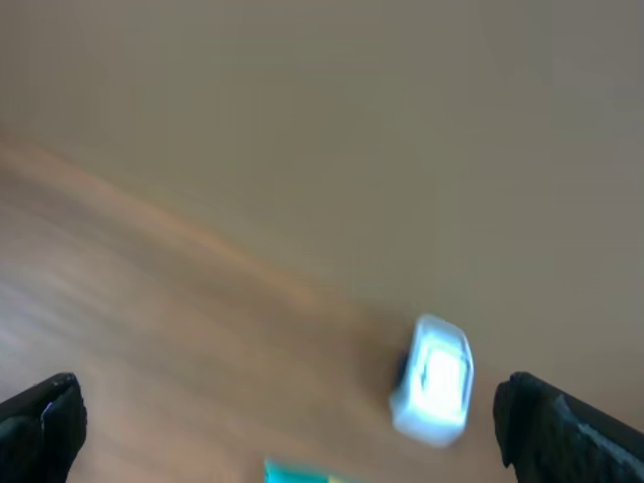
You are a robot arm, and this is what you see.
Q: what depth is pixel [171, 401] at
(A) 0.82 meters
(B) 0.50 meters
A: B
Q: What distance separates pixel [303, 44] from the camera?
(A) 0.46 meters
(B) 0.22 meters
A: A
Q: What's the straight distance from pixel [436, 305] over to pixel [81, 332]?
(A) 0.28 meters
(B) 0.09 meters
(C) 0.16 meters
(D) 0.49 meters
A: D
